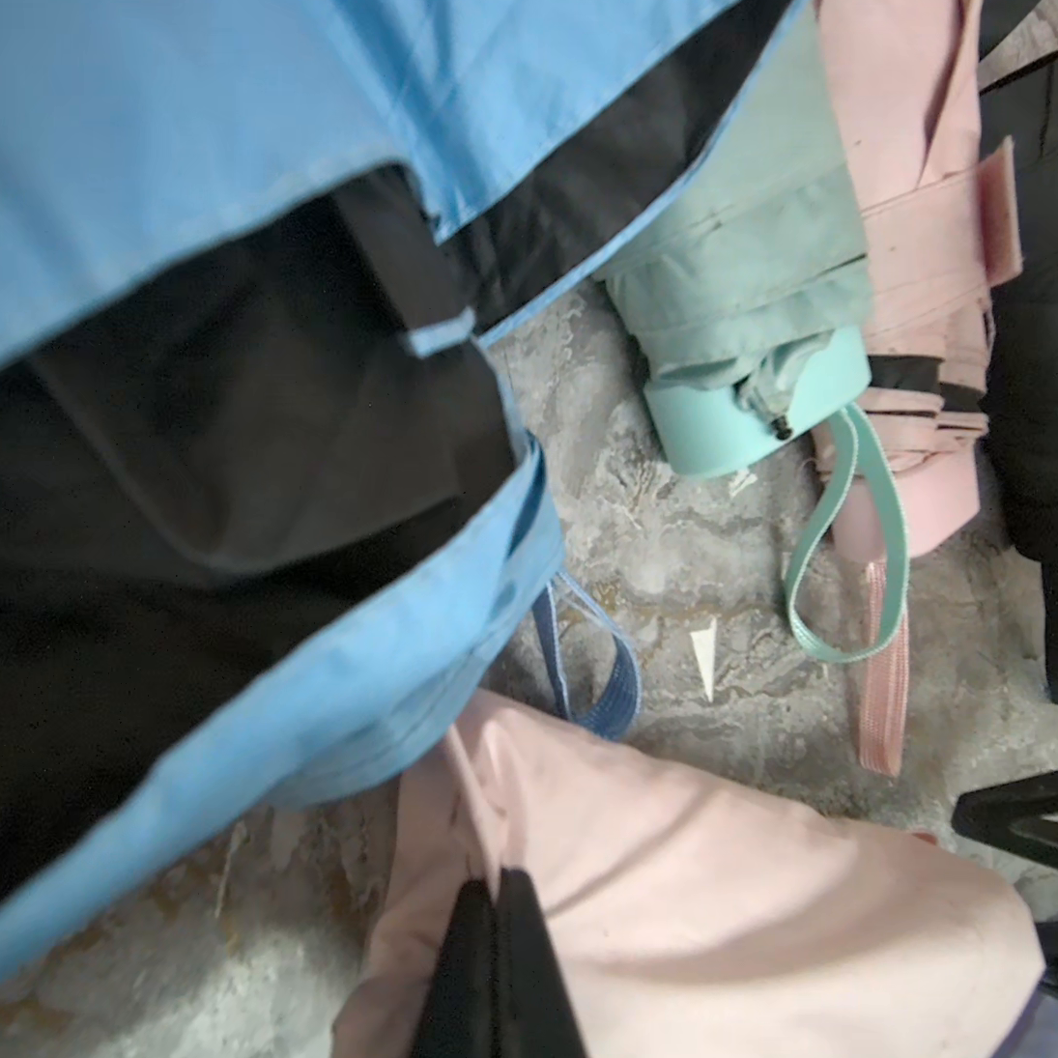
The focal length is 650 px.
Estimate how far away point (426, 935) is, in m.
0.089
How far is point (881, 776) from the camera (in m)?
0.211
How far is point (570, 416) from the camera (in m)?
0.150
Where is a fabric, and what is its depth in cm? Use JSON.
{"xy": [1056, 369], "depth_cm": 21.8}
